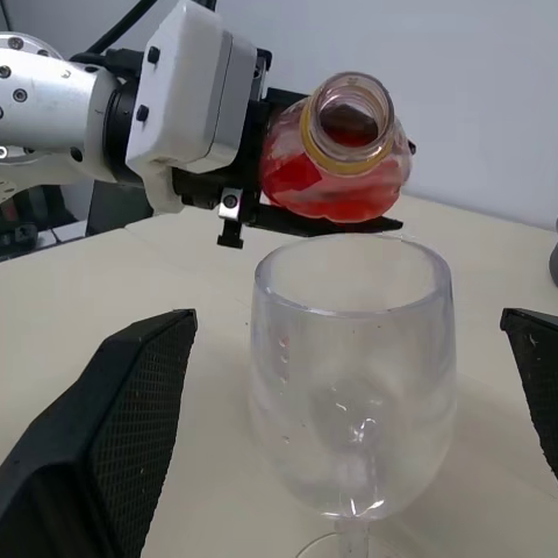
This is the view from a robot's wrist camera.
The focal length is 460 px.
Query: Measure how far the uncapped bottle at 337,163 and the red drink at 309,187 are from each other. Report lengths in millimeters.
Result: 16 mm
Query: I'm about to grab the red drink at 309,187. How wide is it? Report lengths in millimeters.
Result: 55 mm
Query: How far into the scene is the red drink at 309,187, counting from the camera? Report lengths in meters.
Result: 0.164 m
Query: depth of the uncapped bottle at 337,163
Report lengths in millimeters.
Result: 151 mm
